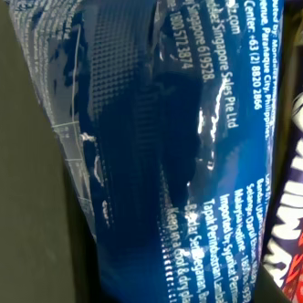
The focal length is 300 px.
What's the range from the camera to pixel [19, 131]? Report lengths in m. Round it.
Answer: 0.18
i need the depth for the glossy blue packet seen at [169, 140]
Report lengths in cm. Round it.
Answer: 5
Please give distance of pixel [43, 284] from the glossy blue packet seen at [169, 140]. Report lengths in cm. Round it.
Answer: 18
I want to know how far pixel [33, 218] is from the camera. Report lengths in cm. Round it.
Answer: 19
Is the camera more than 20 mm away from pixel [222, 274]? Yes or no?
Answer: Yes
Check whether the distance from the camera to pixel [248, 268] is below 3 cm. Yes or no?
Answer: No
